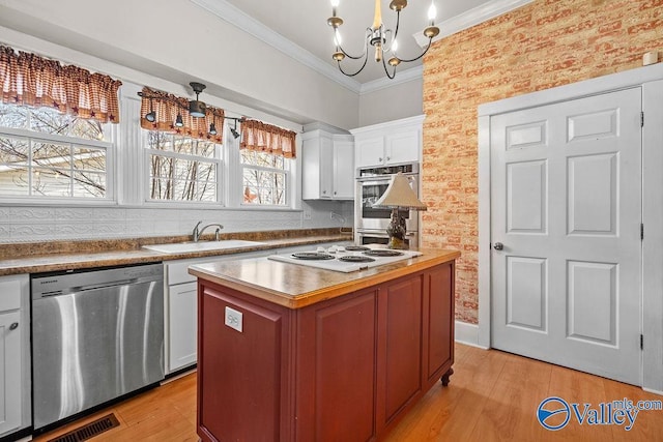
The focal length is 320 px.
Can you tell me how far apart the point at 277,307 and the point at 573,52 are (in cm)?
302

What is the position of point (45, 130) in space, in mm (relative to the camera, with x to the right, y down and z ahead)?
(-2070, -651, 2285)

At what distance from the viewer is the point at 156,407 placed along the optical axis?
200 centimetres

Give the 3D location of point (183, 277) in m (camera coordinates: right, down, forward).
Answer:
(-1.09, 0.42, 2.33)

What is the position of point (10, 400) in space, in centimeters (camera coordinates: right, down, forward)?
(-165, 92, 163)

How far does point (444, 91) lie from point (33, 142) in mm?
3483

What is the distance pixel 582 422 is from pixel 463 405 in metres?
0.66

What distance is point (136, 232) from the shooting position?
2688mm

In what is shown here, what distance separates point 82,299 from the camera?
184 cm

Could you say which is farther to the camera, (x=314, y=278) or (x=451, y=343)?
(x=451, y=343)

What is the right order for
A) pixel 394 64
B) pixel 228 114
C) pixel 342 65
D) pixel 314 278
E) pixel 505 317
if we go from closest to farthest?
1. pixel 314 278
2. pixel 394 64
3. pixel 505 317
4. pixel 228 114
5. pixel 342 65

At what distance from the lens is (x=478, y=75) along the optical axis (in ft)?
9.81

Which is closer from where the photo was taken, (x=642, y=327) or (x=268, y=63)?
(x=642, y=327)

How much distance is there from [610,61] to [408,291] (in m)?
2.38

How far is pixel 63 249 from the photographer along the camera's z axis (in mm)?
2264

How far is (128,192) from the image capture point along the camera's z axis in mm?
2641

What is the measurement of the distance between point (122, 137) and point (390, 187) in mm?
2213

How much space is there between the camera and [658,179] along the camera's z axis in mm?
2154

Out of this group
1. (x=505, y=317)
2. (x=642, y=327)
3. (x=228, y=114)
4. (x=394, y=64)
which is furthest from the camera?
(x=228, y=114)

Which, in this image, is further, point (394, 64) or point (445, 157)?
point (445, 157)

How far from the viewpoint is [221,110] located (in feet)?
10.5

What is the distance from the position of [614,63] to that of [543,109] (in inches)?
19.9

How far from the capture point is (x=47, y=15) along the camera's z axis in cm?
197
